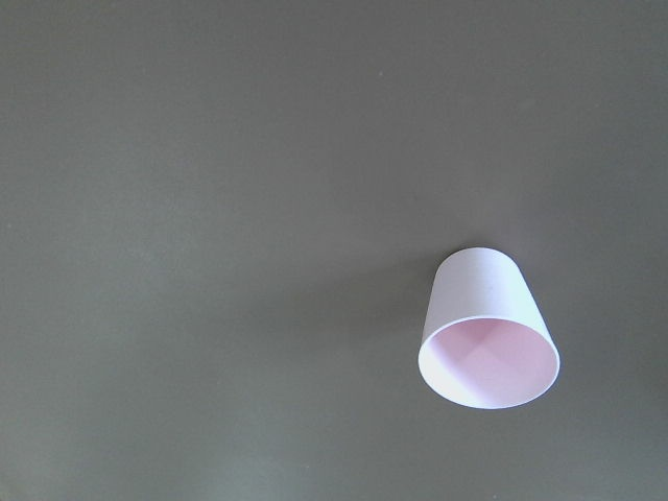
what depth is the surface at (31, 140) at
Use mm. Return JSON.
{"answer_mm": 339}
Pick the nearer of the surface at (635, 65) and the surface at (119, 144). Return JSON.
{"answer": "surface at (635, 65)"}
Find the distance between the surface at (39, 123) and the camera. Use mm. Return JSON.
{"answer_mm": 330}
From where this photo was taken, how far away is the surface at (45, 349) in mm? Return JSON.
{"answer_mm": 478}
